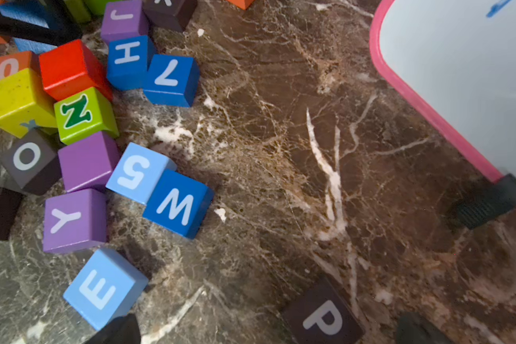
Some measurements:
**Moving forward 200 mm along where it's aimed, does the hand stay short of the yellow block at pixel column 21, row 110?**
No.

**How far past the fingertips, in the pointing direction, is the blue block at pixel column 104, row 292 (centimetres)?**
3.9 cm.

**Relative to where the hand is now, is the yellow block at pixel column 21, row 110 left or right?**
Left.

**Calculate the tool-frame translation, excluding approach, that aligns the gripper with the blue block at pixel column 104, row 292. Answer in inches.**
Left: 3.4 in / down: 1.0 in.

